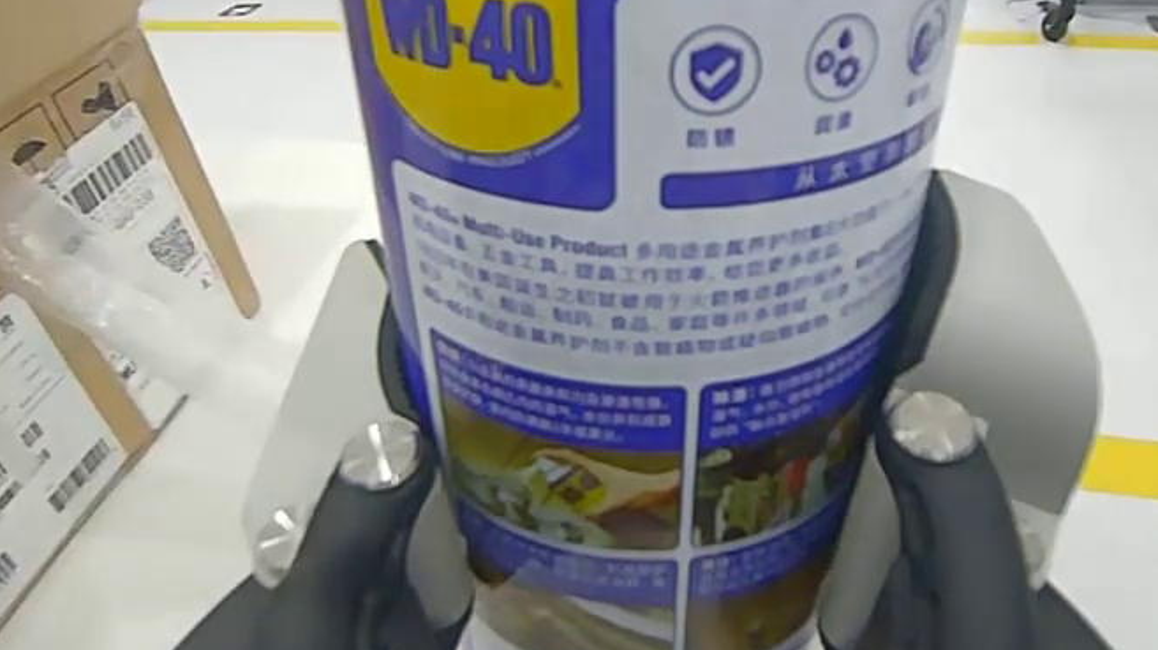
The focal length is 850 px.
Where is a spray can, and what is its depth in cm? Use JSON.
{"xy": [647, 87], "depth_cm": 6.6}
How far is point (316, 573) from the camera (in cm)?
7.5
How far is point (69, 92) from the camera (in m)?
0.325
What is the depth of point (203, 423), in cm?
39.1
